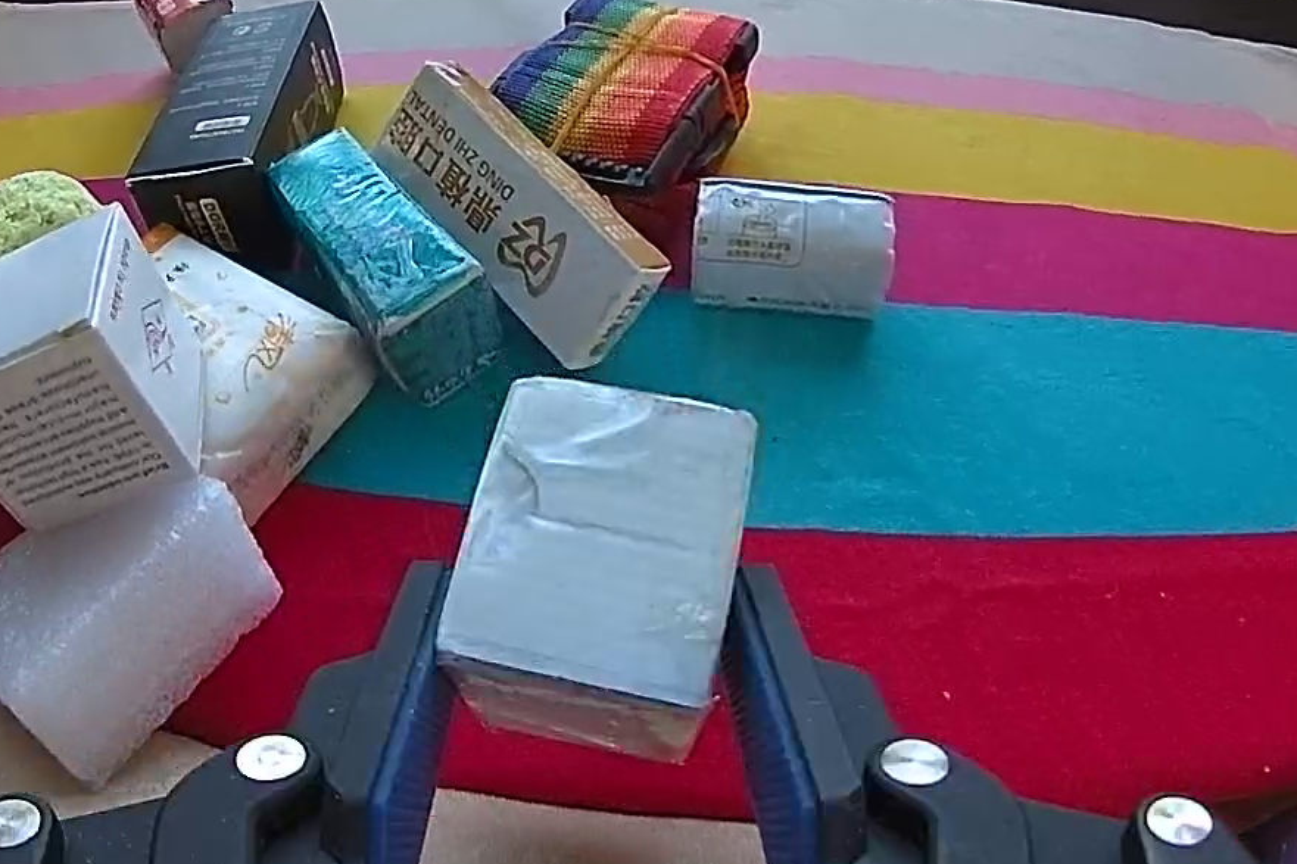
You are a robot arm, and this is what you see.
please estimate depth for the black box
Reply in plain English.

22.8 cm.

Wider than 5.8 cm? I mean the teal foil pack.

no

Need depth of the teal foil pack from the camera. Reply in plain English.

That's 18.7 cm.

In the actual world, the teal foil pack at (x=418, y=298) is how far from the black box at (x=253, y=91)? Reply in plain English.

Around 9.1 cm.

